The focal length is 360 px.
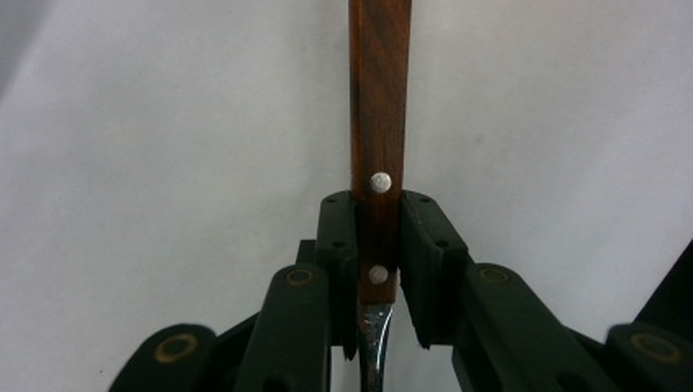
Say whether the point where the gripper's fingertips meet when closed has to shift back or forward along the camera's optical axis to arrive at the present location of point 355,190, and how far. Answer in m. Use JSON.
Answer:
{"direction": "back", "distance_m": 0.026}

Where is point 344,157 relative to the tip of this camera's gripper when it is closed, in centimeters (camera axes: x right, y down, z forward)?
(-1.0, -2.0, 0.3)

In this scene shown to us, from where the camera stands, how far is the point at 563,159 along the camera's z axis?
0.12m

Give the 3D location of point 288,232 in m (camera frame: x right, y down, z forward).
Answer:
(-0.019, 0.012, 0.118)

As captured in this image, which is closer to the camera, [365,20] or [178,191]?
[365,20]

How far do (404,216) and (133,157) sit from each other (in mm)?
87

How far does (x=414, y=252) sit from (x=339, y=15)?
79 millimetres

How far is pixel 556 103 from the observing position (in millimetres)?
120

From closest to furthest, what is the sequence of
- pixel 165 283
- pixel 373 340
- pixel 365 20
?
pixel 365 20 < pixel 373 340 < pixel 165 283

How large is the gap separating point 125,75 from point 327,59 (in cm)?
6.3

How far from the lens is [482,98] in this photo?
0.12 meters

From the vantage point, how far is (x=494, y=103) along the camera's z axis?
0.12 metres

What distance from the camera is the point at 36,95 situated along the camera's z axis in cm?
10.7

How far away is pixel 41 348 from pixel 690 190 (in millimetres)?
230

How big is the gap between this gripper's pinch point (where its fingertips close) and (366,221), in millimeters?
26

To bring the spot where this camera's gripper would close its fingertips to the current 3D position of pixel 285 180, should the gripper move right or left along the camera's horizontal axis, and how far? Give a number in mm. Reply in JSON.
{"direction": "left", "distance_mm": 30}

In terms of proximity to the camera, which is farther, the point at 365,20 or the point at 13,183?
the point at 13,183

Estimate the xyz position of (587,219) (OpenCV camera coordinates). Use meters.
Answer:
(0.086, 0.008, 0.126)

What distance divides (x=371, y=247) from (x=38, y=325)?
0.11 metres

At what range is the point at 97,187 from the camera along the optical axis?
0.11 m

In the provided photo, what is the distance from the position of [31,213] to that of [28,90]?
0.04 m

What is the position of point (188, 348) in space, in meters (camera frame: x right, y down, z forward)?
(-0.024, 0.023, 0.054)

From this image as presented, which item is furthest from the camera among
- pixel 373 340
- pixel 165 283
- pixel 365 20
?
pixel 165 283

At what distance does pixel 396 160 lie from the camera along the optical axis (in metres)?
0.08

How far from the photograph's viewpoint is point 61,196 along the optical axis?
11.1cm

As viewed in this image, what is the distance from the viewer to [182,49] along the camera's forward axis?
0.360ft

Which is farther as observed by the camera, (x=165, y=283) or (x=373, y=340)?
(x=165, y=283)
